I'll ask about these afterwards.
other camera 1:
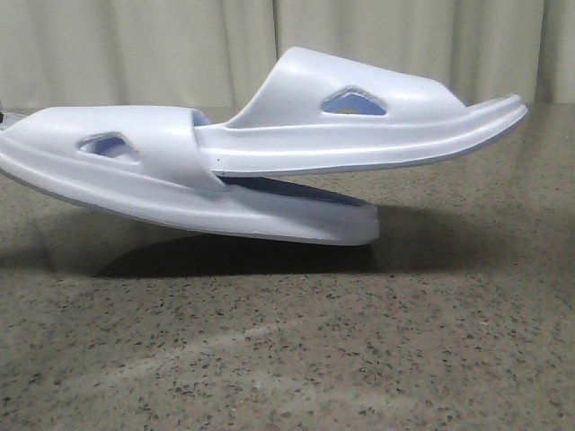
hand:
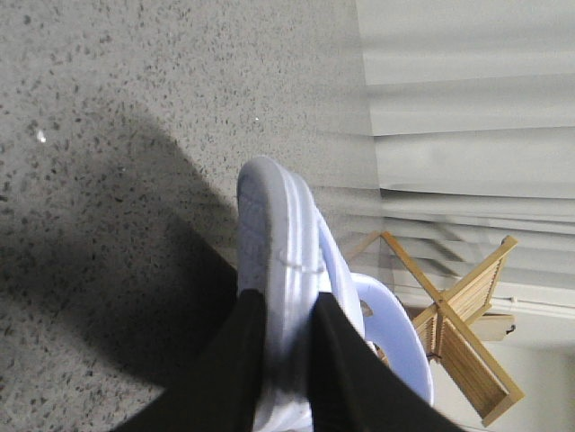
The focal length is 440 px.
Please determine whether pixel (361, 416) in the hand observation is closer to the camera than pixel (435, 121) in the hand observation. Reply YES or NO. YES.
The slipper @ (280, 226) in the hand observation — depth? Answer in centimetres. 10.8 cm.
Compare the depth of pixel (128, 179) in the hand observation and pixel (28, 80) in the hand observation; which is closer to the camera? Pixel (28, 80) in the hand observation.
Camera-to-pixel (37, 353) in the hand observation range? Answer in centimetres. 14.1 cm.
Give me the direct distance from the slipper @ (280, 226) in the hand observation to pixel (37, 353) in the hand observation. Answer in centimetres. 9.3 cm.
